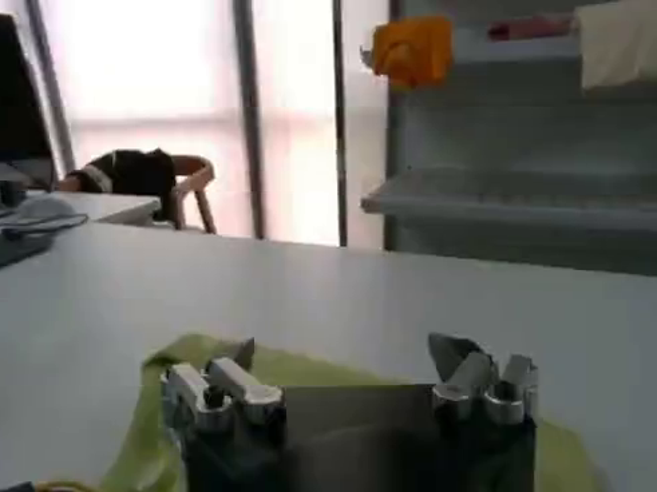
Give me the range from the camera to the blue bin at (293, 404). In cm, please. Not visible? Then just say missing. missing
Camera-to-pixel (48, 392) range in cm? 34.7 centimetres
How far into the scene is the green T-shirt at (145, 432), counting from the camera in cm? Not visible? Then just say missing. 29.0 centimetres
